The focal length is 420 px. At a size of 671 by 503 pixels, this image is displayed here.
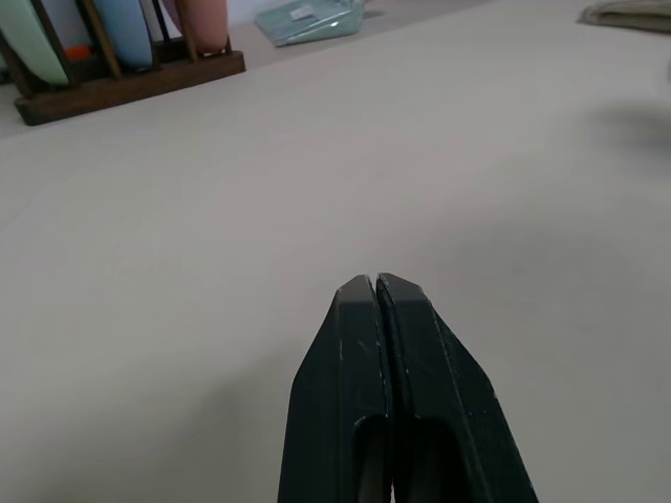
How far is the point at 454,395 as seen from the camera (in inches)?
2.41

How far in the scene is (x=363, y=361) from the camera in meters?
0.064

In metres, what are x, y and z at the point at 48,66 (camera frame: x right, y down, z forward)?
(-0.244, -0.161, 0.349)

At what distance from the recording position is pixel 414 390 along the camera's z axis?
61 mm

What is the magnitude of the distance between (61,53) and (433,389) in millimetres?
425

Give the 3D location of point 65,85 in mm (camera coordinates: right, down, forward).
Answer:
(-242, -152, 368)

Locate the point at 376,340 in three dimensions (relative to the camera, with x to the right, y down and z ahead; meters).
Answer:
(0.007, 0.014, 0.068)

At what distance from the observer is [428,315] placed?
0.246 feet

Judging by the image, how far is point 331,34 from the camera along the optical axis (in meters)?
0.510

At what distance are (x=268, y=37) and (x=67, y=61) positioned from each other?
0.253 metres

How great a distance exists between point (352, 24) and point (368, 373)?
54.9cm

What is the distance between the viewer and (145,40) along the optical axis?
0.371m

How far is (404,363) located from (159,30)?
495 millimetres

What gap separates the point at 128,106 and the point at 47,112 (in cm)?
6.6

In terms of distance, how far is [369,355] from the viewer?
0.213ft

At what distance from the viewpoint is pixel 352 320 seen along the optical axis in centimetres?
7.1

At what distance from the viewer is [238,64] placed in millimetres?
432
